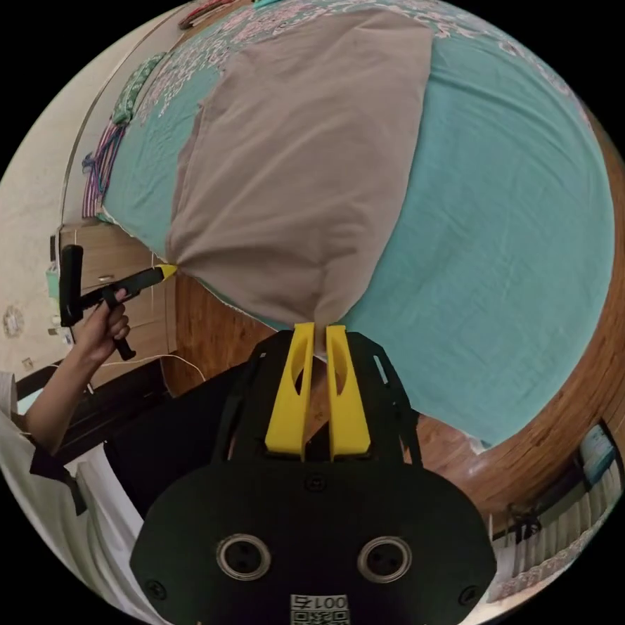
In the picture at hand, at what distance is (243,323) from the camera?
1004 mm

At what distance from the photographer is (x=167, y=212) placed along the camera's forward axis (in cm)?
29.2

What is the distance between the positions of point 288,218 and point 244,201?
64 mm

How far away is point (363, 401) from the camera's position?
0.070 metres

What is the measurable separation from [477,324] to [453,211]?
88 mm

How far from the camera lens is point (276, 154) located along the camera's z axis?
0.533 ft

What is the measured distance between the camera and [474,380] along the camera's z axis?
0.129 metres

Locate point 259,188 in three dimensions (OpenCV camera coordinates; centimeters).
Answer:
(-5.3, -12.7, 17.7)

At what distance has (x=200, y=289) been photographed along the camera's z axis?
1128 millimetres

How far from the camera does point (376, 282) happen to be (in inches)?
6.24

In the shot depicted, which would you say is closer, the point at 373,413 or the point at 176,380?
the point at 373,413

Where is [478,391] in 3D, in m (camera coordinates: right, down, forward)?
(0.148, 0.067, 0.128)

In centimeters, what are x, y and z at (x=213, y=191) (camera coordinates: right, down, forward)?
(-12.0, -15.0, 20.1)

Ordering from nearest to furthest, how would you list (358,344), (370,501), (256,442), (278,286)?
(370,501) → (256,442) → (358,344) → (278,286)

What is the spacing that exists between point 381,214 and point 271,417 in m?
0.157

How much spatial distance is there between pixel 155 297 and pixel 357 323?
149.3cm

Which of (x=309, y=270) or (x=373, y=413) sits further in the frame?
(x=309, y=270)

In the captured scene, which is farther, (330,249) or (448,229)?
(330,249)

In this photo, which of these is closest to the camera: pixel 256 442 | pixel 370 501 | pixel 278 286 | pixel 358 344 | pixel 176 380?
pixel 370 501

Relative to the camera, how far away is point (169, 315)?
128.7cm

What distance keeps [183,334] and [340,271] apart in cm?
158.4

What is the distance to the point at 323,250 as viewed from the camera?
0.167 m

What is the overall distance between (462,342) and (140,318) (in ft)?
5.281
